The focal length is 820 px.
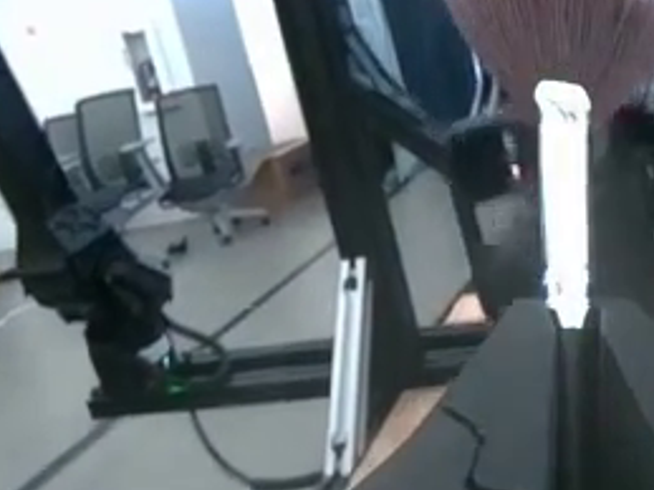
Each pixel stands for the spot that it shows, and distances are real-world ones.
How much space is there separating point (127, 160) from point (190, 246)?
60.6 cm

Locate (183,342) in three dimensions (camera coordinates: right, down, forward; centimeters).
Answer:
(-11.8, 8.2, 74.7)

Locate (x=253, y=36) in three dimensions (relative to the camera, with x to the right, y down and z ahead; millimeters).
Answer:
(-413, -1240, 4973)

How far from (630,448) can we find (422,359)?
0.547 metres

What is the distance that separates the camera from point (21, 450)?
113.33 inches

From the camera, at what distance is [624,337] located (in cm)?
8.8

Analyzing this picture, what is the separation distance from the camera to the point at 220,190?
4.745 metres

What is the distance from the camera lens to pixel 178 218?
4.804 meters

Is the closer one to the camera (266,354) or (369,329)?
(369,329)

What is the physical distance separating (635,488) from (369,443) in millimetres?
495

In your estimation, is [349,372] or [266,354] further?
[266,354]

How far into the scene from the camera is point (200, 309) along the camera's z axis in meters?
3.754

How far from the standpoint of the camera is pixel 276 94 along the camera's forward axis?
198.68 inches

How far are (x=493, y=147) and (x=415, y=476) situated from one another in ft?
0.584

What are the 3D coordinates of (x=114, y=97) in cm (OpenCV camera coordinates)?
(-109.2, -79.1, 459.5)

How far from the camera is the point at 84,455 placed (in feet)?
8.791

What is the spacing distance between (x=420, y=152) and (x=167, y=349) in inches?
11.62

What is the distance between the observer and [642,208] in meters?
0.180

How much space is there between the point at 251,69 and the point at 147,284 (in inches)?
175.42

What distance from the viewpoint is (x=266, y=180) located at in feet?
16.625
